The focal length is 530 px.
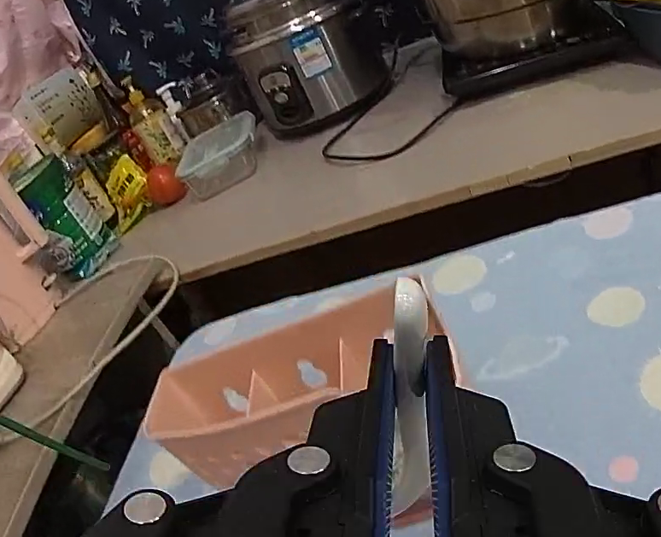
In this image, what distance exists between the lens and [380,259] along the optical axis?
26.75 inches

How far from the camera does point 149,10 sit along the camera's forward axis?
109.6cm

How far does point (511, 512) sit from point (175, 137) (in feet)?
3.719

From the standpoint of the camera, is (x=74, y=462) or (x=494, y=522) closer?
(x=494, y=522)

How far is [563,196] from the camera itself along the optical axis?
645 mm

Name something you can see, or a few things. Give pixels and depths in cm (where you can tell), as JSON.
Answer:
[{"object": "pink utensil basket", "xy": [255, 405]}, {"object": "counter", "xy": [537, 139], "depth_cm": 56.3}, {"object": "rice cooker", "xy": [297, 53], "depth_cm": 80.2}, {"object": "white spoon", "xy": [408, 326], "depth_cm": 11.3}]

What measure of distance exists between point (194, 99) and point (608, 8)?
2.771 feet

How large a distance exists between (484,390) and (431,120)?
1.534 feet

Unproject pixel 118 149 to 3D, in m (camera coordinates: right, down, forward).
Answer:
(-0.453, -0.238, 1.033)

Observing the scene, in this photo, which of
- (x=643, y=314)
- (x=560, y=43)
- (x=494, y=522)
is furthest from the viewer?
(x=560, y=43)

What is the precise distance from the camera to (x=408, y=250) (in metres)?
0.667

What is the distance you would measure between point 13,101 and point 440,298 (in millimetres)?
1068

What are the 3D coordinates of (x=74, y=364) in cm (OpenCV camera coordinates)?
(-32.5, 12.3, 60.5)

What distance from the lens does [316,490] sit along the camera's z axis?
73mm

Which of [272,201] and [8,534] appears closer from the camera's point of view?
[8,534]

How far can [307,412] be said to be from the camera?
0.263 m

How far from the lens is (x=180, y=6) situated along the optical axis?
1.079m

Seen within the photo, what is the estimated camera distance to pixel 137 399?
2.671 feet
